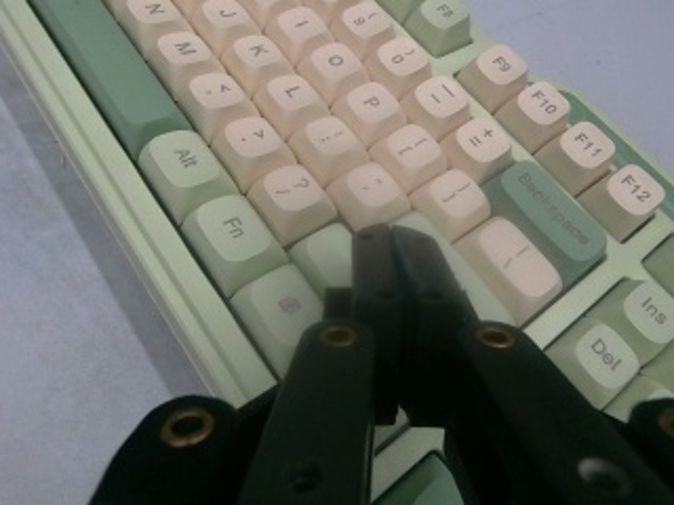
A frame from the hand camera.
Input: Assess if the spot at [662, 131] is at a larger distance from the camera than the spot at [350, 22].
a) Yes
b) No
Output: a
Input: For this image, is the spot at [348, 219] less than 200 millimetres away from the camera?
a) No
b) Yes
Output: b
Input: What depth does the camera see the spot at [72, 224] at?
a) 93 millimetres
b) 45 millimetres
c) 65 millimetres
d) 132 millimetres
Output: d
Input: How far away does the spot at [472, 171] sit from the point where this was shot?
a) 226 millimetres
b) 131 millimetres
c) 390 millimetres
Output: b
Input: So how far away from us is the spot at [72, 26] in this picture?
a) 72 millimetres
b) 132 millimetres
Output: b
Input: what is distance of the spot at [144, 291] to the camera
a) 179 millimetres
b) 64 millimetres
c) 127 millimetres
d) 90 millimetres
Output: c
